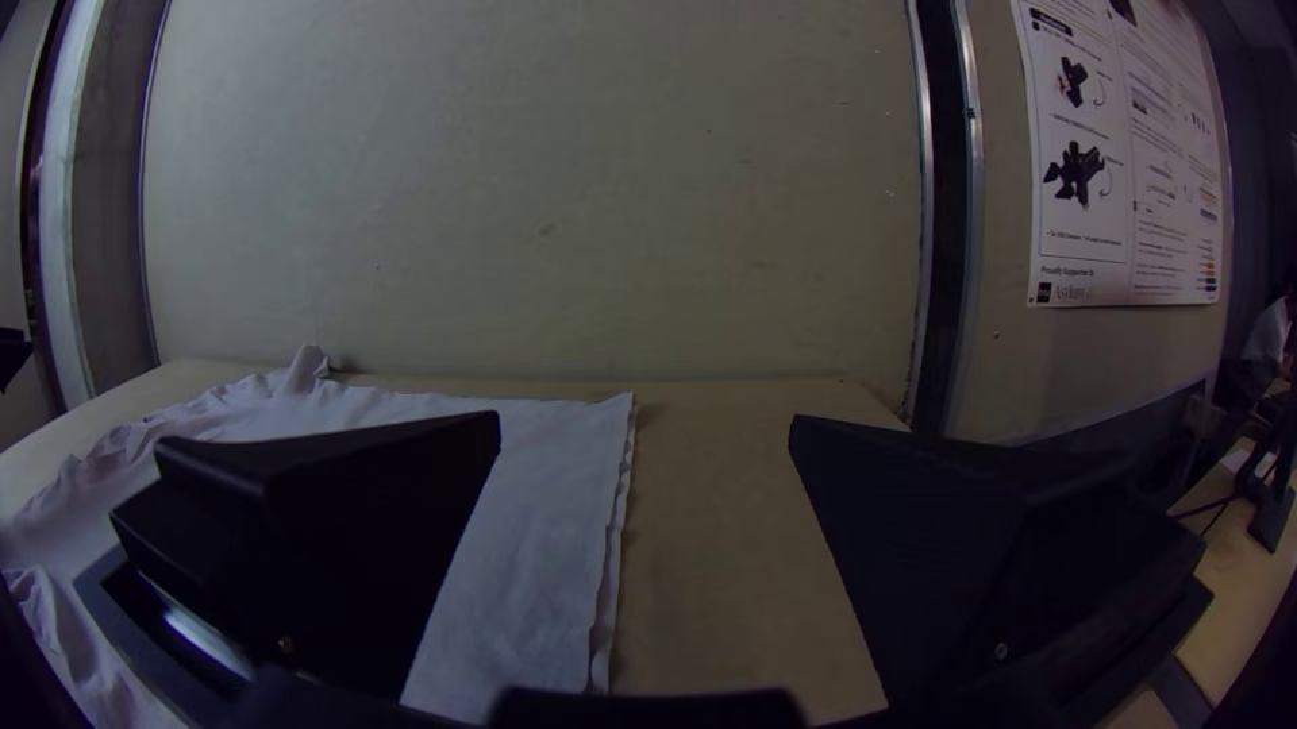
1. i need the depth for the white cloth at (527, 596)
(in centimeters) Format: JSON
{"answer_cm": 21.8}
